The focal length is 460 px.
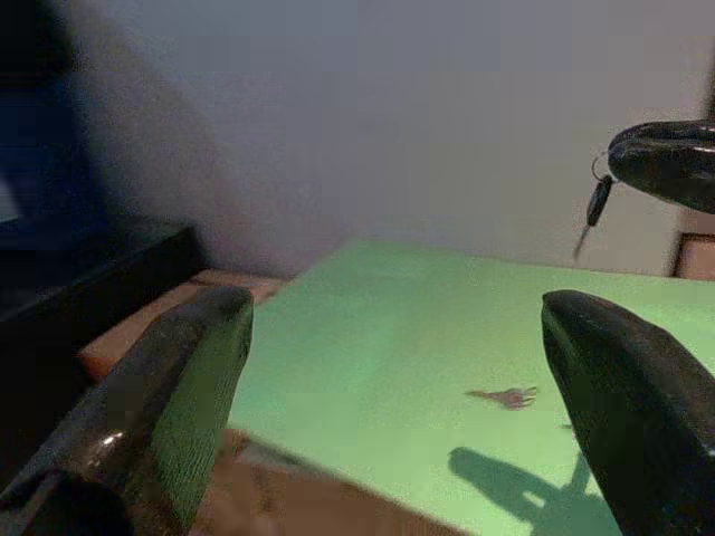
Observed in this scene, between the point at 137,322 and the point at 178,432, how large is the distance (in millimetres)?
809

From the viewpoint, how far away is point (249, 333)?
0.10m

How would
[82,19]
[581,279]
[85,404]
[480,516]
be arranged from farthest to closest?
1. [82,19]
2. [581,279]
3. [480,516]
4. [85,404]

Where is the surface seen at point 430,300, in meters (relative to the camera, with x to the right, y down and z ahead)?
(0.086, 0.039, 0.583)

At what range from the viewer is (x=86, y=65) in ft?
2.84

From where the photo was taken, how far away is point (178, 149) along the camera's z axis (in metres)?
0.87

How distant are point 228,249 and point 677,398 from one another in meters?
0.93

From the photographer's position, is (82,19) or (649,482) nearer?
(649,482)

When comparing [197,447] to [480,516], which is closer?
[197,447]

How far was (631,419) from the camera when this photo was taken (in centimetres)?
7.0

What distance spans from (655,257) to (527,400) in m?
0.32

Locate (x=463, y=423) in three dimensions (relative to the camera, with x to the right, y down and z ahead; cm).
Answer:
(8.7, 13.4, 39.8)

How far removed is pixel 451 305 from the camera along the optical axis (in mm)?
571

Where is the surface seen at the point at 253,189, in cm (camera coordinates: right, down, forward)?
(-20.3, -15.0, 83.5)

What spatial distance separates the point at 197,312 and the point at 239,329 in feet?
0.05

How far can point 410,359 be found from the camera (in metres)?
0.48

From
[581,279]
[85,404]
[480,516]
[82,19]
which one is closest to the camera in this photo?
[85,404]

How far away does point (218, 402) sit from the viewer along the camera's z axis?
0.08 meters

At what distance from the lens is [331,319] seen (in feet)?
1.85

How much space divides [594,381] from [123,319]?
0.88m

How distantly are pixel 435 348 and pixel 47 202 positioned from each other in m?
0.84

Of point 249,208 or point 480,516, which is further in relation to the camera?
point 249,208

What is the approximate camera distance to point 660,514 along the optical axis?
64mm
